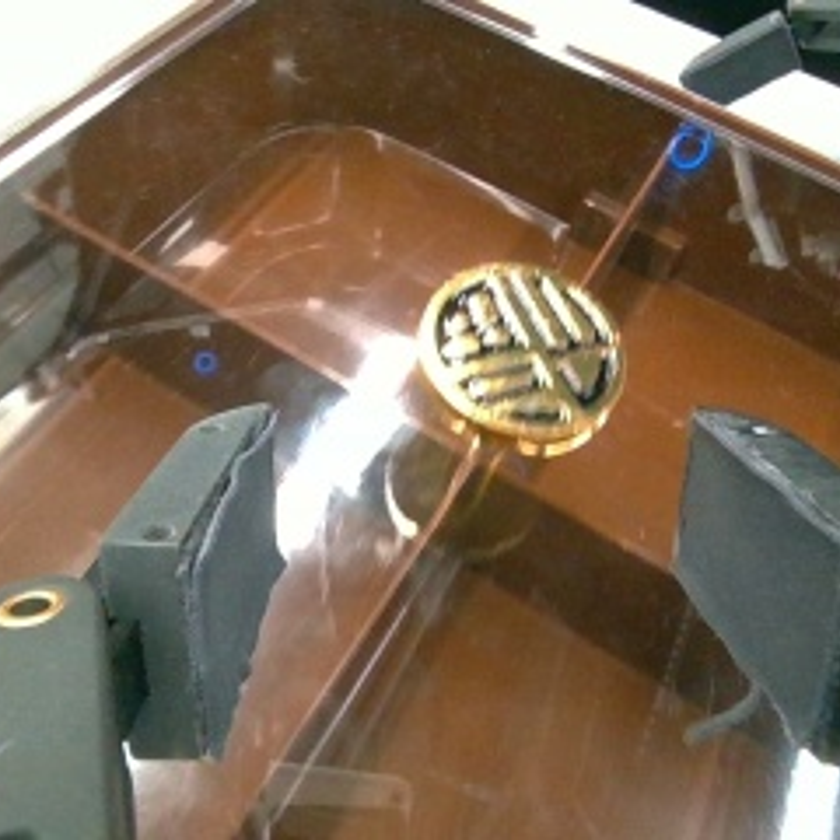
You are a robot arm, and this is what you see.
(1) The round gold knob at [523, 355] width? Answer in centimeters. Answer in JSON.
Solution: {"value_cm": 3.4}
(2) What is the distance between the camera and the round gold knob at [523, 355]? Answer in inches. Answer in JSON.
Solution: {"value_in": 4.9}
